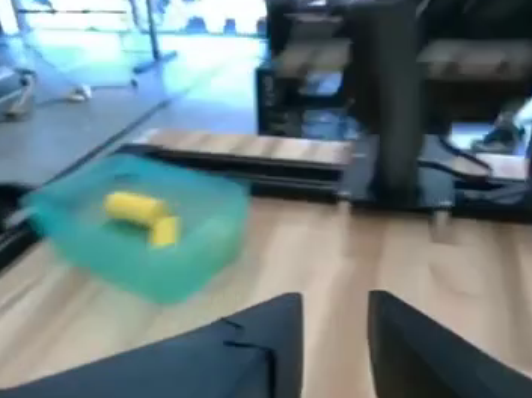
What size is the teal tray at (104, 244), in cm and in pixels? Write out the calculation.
True size ≈ 20.3 cm
Opposite edges: (29, 199), (238, 252)
Size in the image = √((238 - 29)² + (252 - 199)²) = 216 px
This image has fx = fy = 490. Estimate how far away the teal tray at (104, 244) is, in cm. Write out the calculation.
Distance from the camera = focal length · true size / size in the image = 490 · 20.3 / 216 = 46.1 cm
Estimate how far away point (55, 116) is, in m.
3.309
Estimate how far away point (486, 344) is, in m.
0.382
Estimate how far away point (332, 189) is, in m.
0.569
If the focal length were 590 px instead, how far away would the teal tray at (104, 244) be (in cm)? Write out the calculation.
Distance from the camera = focal length · true size / size in the image = 590 · 20.3 / 216 = 55.4 cm
